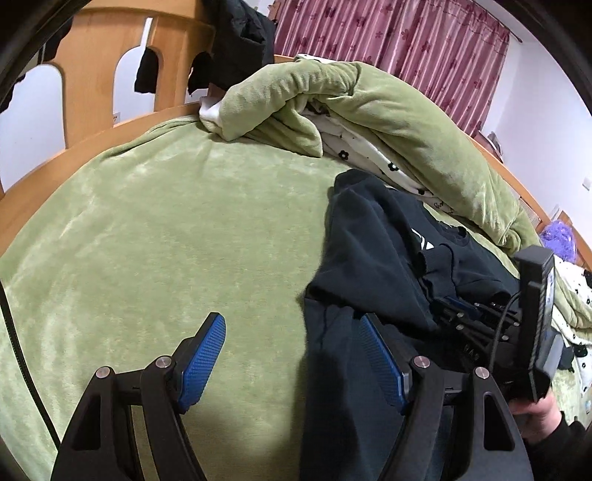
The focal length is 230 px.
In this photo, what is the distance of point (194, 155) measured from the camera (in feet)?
1.142

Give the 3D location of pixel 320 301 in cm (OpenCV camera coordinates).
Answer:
(2.4, 3.8, 19.4)

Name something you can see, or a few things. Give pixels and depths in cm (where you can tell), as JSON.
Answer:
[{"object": "sweatshirt", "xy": [370, 259], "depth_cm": 21.6}, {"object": "rolled green blanket", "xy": [389, 107], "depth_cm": 37.4}, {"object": "wooden headboard", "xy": [96, 66]}, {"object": "green bed cover", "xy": [166, 221], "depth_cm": 22.6}]

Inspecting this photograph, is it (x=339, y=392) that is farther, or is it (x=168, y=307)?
(x=168, y=307)

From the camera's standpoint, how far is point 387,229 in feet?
0.906

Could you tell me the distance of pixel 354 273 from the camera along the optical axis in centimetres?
20.2

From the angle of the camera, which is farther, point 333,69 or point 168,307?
point 333,69

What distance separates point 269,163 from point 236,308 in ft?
1.008

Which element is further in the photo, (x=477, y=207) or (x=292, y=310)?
(x=477, y=207)

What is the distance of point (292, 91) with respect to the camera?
0.367 metres

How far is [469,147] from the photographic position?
1.311ft

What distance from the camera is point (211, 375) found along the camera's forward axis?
13.5 centimetres

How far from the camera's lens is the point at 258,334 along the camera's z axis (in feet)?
0.552

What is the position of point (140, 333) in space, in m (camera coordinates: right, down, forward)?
(-0.114, 0.057, 0.137)

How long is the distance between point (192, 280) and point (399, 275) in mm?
192

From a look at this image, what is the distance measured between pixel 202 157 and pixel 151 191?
0.436 feet

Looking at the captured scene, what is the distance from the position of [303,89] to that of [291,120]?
7.7 cm

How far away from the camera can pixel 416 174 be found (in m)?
0.445
